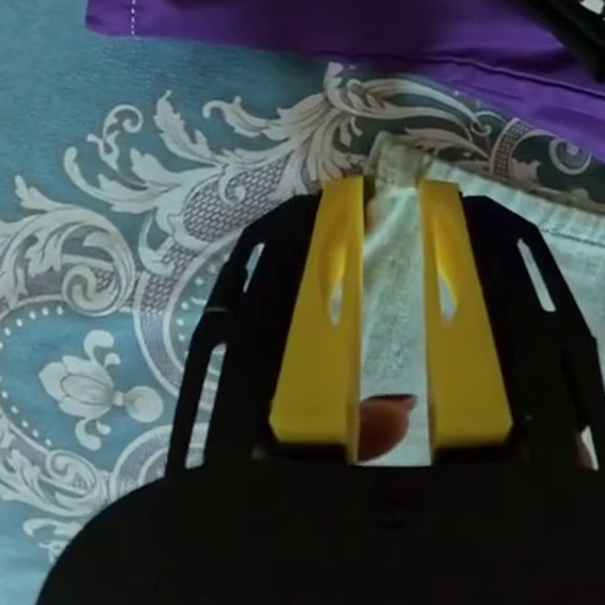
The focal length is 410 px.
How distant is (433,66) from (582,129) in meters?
0.14

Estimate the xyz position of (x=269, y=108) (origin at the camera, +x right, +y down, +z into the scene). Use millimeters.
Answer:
(-29, -139, 275)

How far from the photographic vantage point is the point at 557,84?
22.8cm

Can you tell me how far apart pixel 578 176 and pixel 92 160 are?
0.42 m

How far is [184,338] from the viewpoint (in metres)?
0.30

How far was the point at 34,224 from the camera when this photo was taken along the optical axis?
27.2 centimetres

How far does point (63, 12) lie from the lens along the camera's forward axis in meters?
0.24

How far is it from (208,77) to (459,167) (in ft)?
0.68

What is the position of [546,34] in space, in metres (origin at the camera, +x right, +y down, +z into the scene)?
(0.166, -0.182, 0.203)

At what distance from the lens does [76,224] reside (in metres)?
0.28

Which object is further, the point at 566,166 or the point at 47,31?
the point at 566,166

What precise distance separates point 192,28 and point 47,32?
0.14 meters

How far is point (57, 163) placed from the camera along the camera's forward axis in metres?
0.27

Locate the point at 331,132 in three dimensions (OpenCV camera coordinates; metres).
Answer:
(0.019, -0.126, 0.286)

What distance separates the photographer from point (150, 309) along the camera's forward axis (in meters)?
0.29

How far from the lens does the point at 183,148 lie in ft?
0.90

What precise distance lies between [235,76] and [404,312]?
221mm

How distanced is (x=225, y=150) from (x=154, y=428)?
0.22 meters

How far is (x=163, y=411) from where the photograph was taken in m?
0.31
